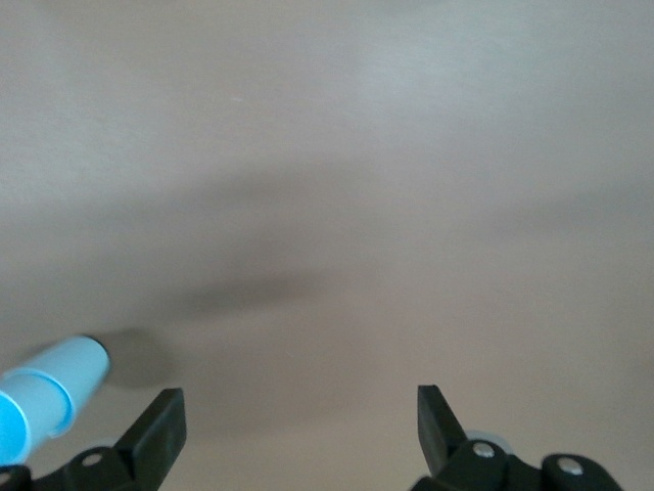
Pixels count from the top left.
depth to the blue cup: 355 mm
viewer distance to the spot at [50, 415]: 354 mm
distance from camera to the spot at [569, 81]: 361 mm
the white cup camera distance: Not in this picture
